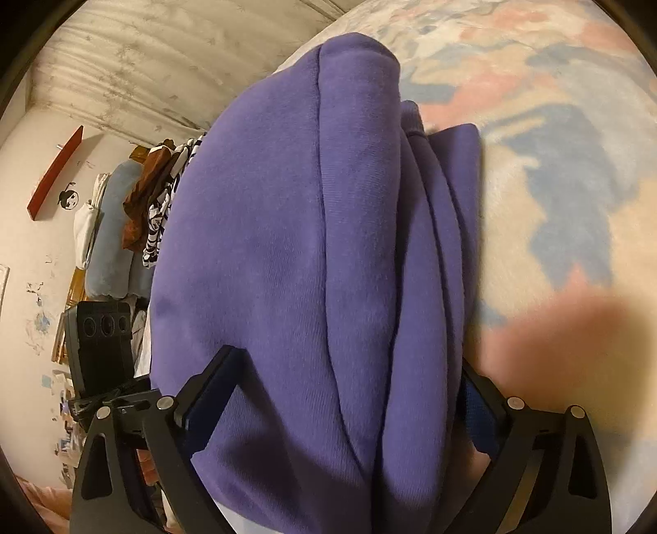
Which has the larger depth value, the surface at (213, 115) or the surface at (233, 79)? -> That's the surface at (213, 115).
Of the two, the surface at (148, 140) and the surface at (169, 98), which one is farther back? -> That's the surface at (148, 140).
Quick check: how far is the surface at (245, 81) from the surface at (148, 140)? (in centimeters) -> About 101.3 centimetres apart.
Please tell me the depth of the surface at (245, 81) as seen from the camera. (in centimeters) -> That's 111.9 centimetres.
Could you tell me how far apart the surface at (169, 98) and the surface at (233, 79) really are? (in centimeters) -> Around 50.2 centimetres, point to point.
